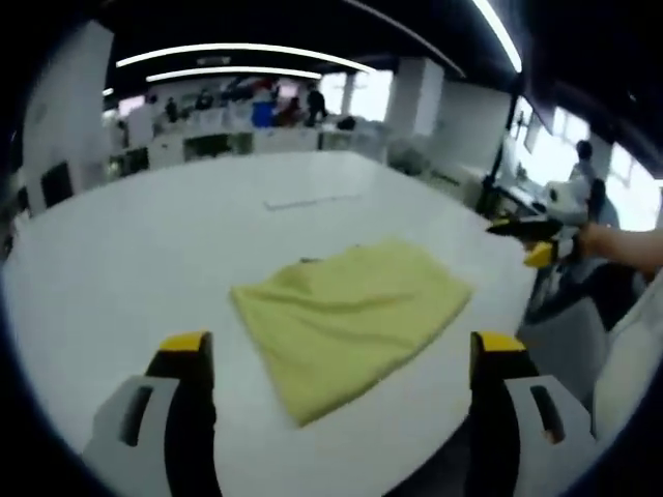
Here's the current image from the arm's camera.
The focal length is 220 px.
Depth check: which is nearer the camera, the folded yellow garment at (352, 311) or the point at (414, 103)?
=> folded yellow garment at (352, 311)
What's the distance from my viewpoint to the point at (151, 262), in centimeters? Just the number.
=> 29.9
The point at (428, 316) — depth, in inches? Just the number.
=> 12.3
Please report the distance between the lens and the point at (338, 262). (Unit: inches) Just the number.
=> 15.4
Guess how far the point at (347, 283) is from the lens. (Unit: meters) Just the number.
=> 0.352
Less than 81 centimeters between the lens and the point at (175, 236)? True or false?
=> True
